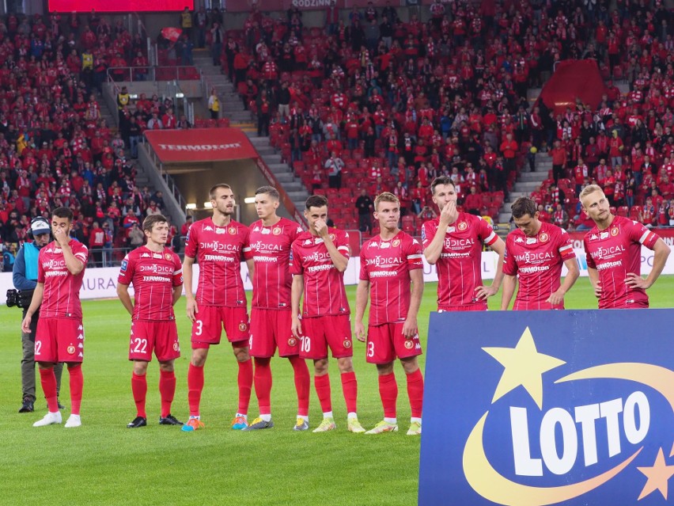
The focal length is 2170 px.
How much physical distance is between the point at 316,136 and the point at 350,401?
186 ft

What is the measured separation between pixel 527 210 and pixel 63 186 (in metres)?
47.3

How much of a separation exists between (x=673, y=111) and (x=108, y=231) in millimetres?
20159

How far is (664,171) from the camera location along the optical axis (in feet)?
210

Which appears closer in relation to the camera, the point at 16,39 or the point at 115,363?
the point at 115,363

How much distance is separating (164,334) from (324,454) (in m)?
4.12

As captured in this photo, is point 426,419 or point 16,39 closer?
point 426,419

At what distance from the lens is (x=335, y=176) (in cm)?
7231

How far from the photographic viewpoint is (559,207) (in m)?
62.1

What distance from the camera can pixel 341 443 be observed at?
18.0 m

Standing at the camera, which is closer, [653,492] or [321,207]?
[653,492]

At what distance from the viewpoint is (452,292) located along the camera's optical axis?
61.5 ft

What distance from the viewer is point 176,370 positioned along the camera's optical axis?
99.9ft

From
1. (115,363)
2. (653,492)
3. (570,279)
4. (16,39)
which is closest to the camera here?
(653,492)

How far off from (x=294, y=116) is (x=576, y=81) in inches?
397

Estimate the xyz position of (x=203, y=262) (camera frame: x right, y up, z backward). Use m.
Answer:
(-1.27, -0.09, -20.64)

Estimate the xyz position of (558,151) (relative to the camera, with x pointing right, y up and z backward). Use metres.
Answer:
(7.01, 3.20, -68.62)

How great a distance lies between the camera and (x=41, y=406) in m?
24.3

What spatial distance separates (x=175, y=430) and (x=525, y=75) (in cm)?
5962

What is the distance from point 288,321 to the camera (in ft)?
65.0

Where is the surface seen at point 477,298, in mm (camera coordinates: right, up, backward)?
(1205, -394, -18625)

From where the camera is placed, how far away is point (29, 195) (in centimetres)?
6456

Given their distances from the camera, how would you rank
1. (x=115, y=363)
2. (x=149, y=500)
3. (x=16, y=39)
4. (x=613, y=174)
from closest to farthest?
1. (x=149, y=500)
2. (x=115, y=363)
3. (x=613, y=174)
4. (x=16, y=39)
